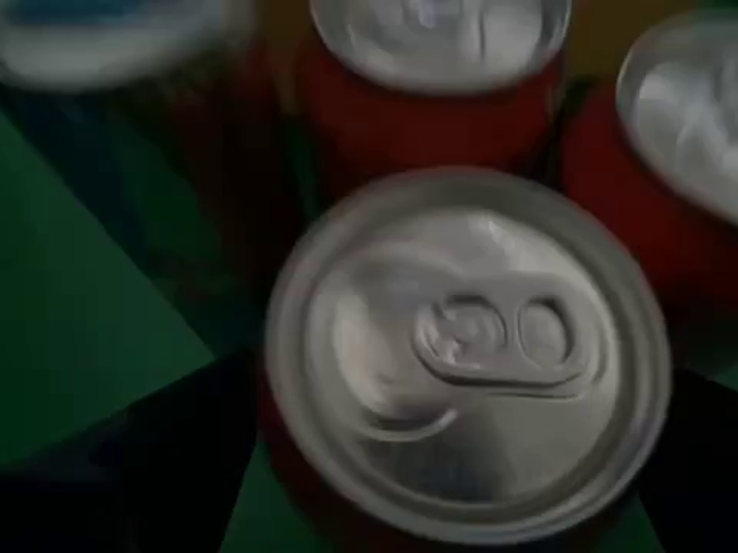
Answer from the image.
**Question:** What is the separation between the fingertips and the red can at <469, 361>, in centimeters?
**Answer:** approx. 4 centimeters

